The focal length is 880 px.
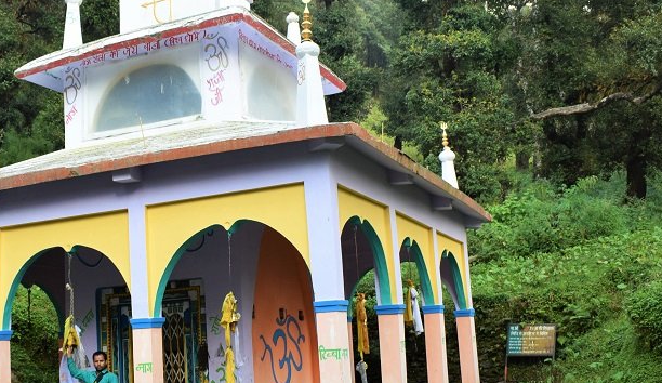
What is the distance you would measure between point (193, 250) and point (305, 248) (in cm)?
369

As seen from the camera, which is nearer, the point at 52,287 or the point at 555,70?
the point at 52,287

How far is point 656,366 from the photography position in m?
13.8

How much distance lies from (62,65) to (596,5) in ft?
70.5

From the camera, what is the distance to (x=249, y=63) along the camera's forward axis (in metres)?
13.5

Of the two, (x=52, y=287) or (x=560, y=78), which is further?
(x=560, y=78)

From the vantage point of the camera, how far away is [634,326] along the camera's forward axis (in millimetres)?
14675

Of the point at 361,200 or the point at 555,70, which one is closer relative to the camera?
the point at 361,200

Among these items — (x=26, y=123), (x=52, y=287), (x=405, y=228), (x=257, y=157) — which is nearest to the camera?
(x=257, y=157)

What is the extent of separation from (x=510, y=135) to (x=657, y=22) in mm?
5397

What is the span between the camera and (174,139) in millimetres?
11402

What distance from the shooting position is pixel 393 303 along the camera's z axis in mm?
10894

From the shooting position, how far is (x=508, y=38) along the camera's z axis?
31.3 meters

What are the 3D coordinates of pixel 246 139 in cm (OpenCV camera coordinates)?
(-90, -55, 929)

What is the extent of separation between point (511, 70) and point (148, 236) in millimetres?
24156

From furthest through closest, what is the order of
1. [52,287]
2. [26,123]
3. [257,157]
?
[26,123], [52,287], [257,157]

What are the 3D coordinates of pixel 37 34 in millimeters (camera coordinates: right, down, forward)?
(-10429, -5599, 30592)

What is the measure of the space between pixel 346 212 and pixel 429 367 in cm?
458

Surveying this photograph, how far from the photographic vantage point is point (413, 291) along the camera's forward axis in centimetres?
1367

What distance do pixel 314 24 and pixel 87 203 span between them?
21988 millimetres

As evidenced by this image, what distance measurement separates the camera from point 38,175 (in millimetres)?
10389

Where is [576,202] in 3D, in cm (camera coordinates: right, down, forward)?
(679, 31, 2536)

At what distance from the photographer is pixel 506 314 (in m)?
17.5
